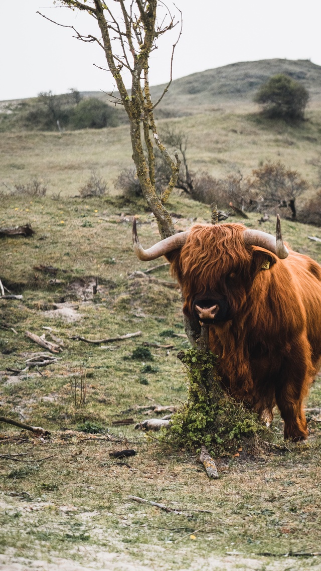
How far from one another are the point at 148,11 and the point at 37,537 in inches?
250

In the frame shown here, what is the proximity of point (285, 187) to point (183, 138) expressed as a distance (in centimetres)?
2111

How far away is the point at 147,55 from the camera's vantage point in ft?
22.8

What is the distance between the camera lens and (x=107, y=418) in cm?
742

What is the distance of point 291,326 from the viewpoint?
560cm

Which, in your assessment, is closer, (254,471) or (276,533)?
(276,533)

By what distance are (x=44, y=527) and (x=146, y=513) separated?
76cm

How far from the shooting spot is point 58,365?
9.50 m

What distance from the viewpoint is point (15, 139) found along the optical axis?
2000 inches

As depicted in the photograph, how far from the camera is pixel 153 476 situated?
182 inches

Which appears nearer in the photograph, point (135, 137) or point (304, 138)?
point (135, 137)

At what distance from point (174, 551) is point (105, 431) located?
3.67 metres

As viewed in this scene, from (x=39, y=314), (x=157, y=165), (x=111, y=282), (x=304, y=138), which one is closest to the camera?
(x=39, y=314)

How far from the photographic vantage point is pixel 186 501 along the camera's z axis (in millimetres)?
3932

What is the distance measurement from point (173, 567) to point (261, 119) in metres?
65.5

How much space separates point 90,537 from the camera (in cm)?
312

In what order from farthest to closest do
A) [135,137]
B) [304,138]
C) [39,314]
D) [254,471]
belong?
[304,138], [39,314], [135,137], [254,471]

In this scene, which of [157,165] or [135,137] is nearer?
[135,137]

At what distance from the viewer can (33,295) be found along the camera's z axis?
12844mm

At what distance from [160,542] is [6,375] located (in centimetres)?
629

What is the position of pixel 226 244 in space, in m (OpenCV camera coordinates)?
(0.65, -0.41, 5.25)

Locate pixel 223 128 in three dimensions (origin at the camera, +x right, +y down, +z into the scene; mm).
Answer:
(6803, -16807, 56688)

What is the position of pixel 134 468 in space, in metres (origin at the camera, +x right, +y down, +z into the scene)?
(-0.24, 1.69, 4.88)
